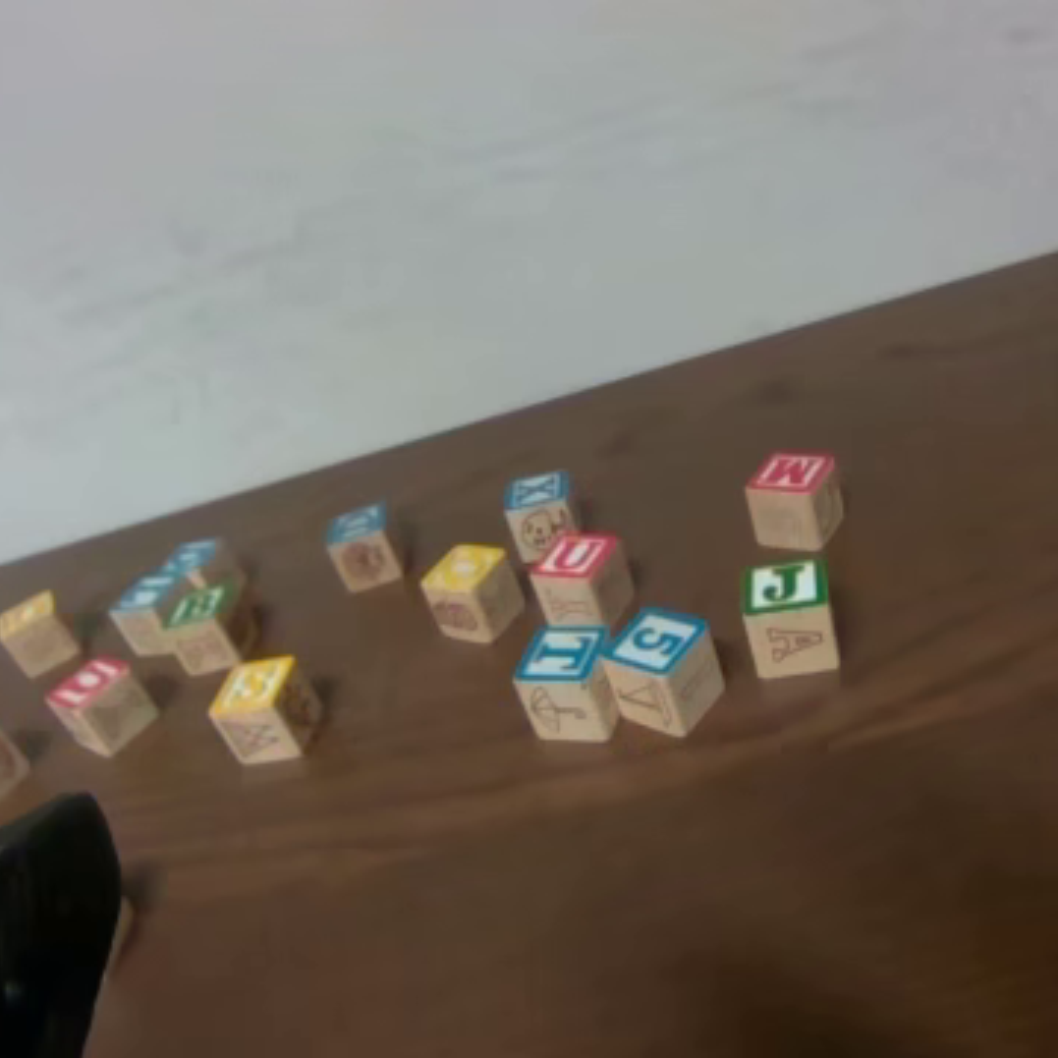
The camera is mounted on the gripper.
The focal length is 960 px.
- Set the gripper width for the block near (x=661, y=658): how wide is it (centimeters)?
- 3.7 cm.
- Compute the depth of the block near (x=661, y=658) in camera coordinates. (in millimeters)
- 330 mm.
